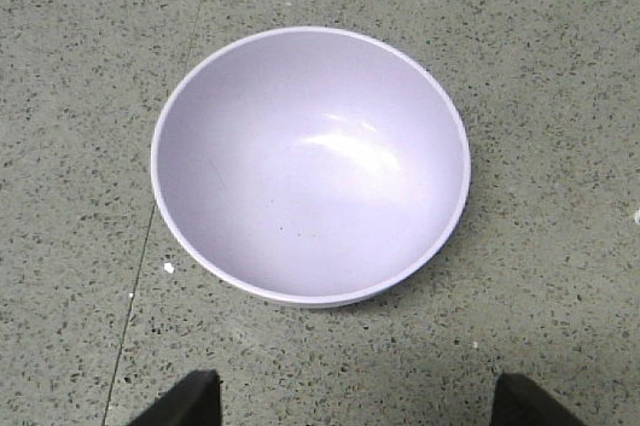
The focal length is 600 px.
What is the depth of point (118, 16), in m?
0.34
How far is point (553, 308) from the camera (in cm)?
29.5
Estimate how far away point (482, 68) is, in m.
0.35
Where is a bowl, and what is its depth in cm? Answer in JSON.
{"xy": [310, 159], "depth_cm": 30.2}
